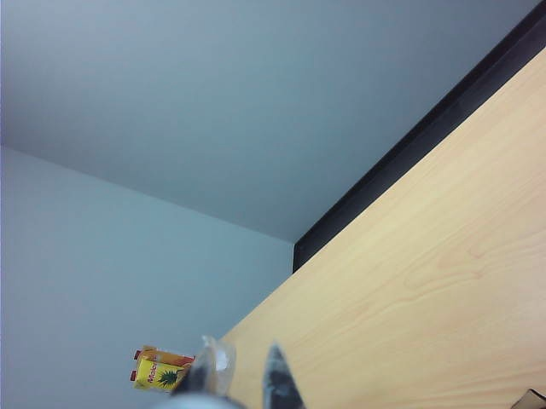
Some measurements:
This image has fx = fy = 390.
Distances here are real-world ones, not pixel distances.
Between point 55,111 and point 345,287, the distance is 1.9 meters.
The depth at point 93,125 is 2.1 meters.
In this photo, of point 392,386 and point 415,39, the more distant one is point 415,39.
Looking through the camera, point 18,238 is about 2.0 meters away.
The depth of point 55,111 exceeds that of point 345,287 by 1.3 meters.
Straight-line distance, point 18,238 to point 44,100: 0.7 meters.
